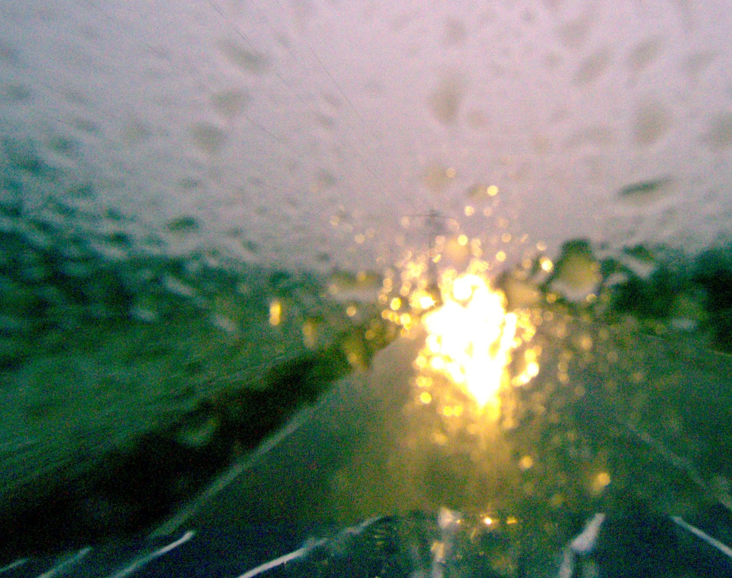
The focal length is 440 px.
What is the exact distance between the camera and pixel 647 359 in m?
8.81

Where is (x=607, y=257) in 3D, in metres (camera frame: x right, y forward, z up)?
(24.71, 40.23, 3.20)

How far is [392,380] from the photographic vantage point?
825cm

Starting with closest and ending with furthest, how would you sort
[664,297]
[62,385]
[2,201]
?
[62,385] → [664,297] → [2,201]

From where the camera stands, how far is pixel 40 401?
23.1m

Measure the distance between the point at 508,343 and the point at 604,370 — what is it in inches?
190

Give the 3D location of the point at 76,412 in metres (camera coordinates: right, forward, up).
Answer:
(-11.20, 20.53, -5.03)

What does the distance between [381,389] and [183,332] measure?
53121mm

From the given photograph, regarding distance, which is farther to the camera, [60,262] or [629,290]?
[60,262]

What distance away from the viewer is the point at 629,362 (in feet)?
27.9

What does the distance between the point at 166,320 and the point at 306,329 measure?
105 feet

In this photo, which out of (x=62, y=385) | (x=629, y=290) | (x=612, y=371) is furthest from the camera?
(x=629, y=290)

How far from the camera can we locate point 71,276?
67.5 m

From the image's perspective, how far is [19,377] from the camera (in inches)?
1174

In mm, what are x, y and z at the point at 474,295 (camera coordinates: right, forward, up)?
(6703, 25063, -410)

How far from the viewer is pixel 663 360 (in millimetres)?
8547

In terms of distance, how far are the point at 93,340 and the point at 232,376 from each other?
31.1m

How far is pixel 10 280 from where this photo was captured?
64.1 metres

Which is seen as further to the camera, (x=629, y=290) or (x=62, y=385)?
(x=629, y=290)

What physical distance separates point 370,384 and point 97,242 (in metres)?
66.6

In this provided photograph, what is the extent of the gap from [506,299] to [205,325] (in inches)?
1649

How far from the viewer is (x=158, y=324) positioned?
6959cm

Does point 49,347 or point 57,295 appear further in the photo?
point 57,295
